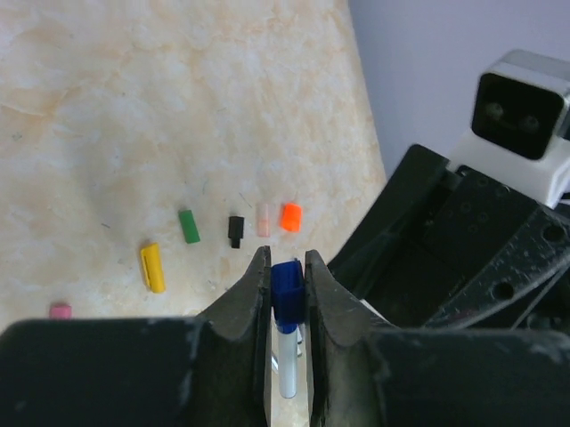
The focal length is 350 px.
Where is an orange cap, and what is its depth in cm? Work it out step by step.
Position in the image: (291, 217)
Endpoints: (289, 230), (294, 205)
Size in the image = √((294 - 289)² + (230 - 205)²) = 25 px
Real size ≈ 3.2 cm
Depth = focal length · real size / size in the image = 350 · 3.2 / 25 = 44.8 cm
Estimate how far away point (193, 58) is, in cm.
34.7
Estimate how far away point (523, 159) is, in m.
0.177
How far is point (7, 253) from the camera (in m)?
0.224
